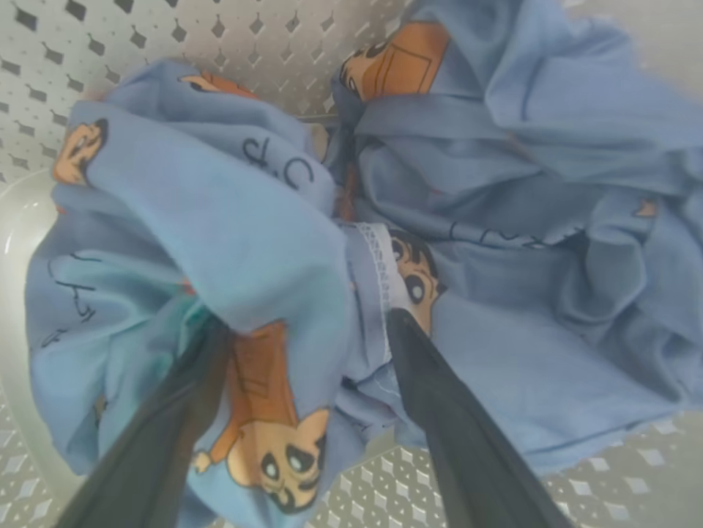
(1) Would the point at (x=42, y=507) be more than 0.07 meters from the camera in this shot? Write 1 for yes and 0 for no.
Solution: 1
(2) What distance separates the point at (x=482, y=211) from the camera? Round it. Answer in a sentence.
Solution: Along the camera's viewing axis, the point at (x=482, y=211) is 0.15 meters out.
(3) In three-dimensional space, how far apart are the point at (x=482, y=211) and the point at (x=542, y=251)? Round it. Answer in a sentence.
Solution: Taking depth into account, the point at (x=482, y=211) and the point at (x=542, y=251) are 0.03 meters apart.
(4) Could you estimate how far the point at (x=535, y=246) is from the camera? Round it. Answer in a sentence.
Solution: The camera is separated from the point at (x=535, y=246) by 0.14 meters.
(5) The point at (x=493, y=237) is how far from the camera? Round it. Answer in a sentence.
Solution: Relative to the camera, the point at (x=493, y=237) sits at a depth of 0.14 meters.
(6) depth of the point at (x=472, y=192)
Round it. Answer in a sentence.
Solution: The camera depth at the point at (x=472, y=192) is 0.15 meters.
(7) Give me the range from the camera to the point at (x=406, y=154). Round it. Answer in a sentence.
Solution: The point at (x=406, y=154) has a depth from the camera of 0.15 meters.
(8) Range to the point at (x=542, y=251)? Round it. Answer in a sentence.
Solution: The camera's distance to the point at (x=542, y=251) comes out to 0.14 meters.
